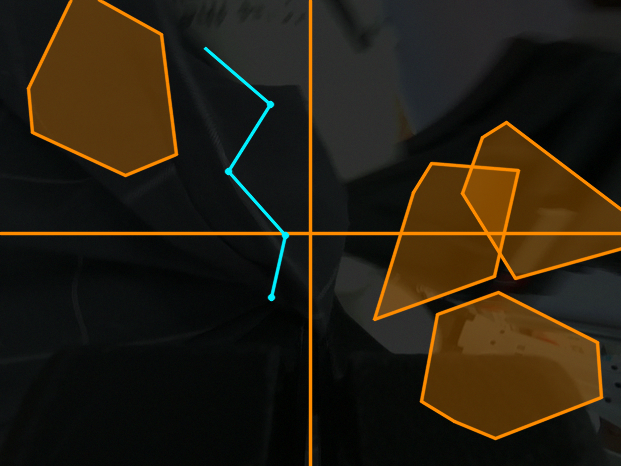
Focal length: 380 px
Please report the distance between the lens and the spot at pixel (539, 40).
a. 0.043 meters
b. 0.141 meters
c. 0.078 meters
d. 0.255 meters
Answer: b.
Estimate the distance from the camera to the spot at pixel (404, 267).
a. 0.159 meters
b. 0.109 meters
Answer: a.
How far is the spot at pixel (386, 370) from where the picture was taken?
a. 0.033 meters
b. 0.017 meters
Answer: a.
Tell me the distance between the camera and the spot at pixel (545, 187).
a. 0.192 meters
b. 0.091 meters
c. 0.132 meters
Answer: c.
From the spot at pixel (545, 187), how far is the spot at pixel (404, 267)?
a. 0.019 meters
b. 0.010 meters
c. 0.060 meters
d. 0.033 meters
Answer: c.
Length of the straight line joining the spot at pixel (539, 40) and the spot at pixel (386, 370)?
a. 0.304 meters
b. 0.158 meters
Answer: b.
